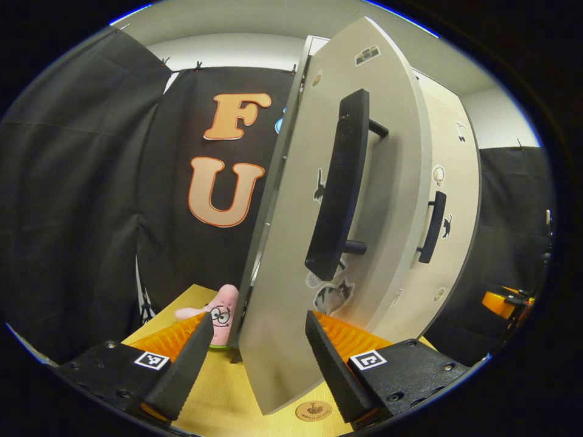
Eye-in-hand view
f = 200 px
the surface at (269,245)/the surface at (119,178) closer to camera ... The surface at (269,245).
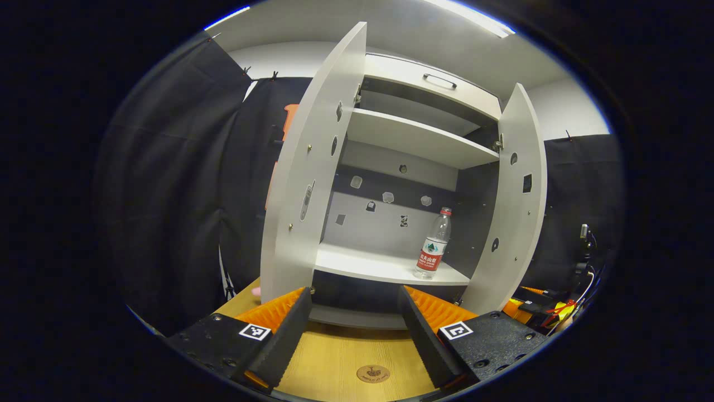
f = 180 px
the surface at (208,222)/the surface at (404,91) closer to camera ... The surface at (404,91).
